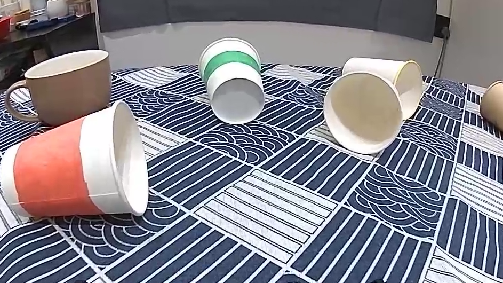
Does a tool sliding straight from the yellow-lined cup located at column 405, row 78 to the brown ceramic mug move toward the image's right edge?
no
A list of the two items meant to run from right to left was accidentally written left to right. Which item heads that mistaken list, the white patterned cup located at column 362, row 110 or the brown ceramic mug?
the brown ceramic mug
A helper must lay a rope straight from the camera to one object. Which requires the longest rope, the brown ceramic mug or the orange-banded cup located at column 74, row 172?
the brown ceramic mug
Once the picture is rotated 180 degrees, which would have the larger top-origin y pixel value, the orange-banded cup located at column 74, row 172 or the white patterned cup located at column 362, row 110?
the white patterned cup
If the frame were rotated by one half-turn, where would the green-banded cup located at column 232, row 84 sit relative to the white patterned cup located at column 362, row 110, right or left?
right
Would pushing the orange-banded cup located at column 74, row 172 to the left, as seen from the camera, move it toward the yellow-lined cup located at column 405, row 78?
no
